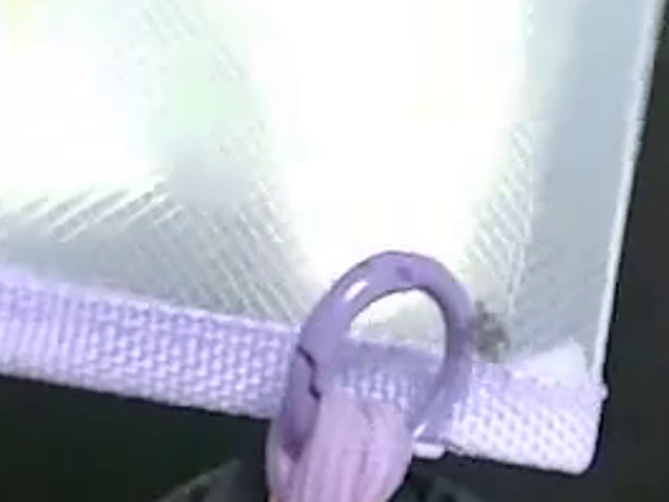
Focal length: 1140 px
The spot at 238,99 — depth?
about 6.5 in
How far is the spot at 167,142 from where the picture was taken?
about 6.4 in
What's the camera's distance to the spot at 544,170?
about 7.1 in
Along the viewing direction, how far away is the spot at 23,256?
about 6.3 in
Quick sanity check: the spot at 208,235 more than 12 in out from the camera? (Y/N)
N
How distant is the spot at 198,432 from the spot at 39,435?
about 0.9 in
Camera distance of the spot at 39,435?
about 6.9 in
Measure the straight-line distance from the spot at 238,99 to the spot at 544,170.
about 2.0 in
